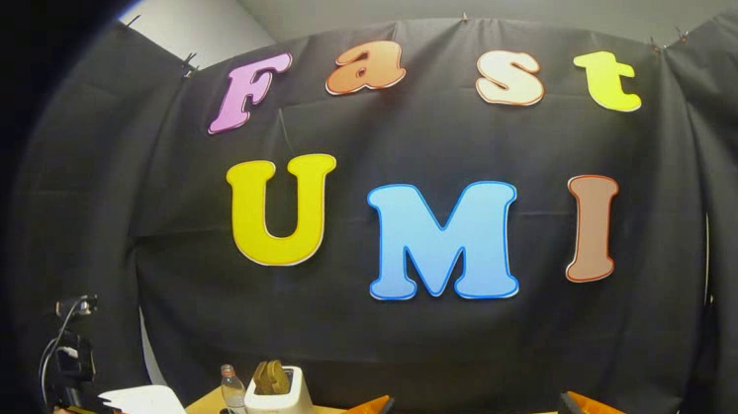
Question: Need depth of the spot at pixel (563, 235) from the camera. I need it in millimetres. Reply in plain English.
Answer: The range from the camera to the spot at pixel (563, 235) is 647 millimetres.

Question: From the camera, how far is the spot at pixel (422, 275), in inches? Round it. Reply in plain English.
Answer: In this image, the depth of the spot at pixel (422, 275) is roughly 28 inches.

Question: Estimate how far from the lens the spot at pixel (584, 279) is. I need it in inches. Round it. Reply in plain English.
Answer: The spot at pixel (584, 279) has a depth from the camera of 24 inches.

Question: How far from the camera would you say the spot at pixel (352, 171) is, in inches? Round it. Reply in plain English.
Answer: The estimated depth of the spot at pixel (352, 171) from the camera is 32 inches.

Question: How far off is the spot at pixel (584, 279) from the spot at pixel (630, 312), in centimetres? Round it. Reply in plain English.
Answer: As the crow flies, the spot at pixel (630, 312) to the spot at pixel (584, 279) is 19 centimetres.

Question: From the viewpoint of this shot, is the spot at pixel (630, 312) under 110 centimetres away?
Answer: yes

